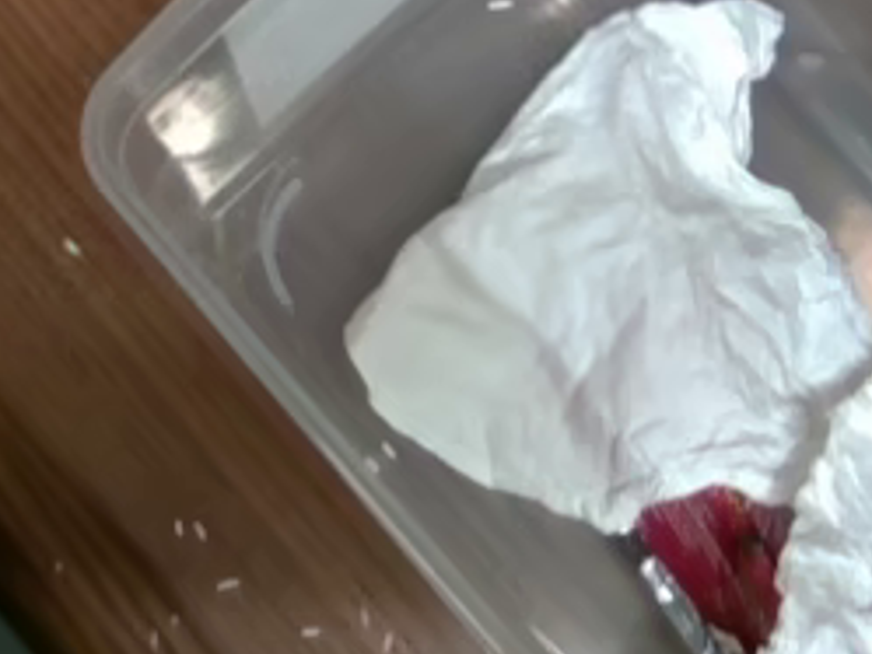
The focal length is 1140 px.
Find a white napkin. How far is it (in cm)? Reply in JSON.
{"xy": [611, 333], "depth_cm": 30.5}
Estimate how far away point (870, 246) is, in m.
0.33
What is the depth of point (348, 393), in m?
0.34
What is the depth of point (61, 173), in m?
0.35
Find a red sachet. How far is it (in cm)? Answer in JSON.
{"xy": [709, 533], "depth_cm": 30.7}
